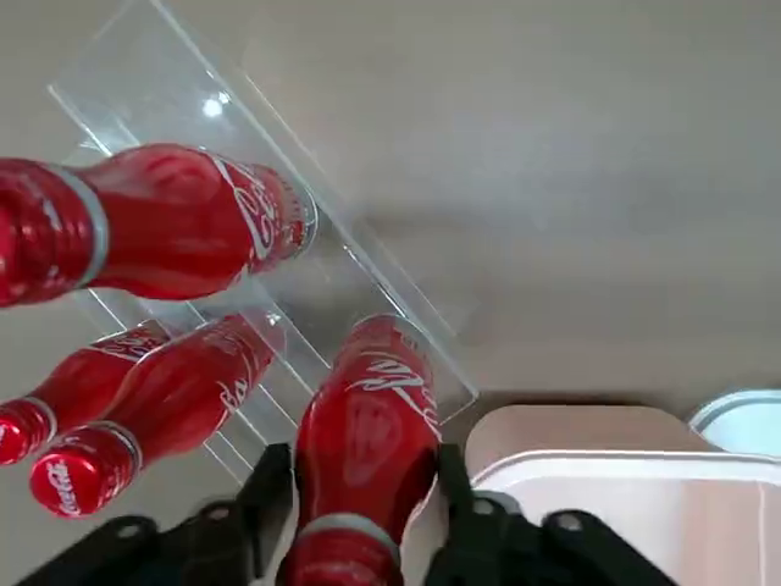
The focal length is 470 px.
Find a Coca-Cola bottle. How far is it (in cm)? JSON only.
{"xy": [179, 393], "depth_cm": 21.1}
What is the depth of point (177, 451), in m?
0.205
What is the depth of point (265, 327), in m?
0.315
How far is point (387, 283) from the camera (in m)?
0.416
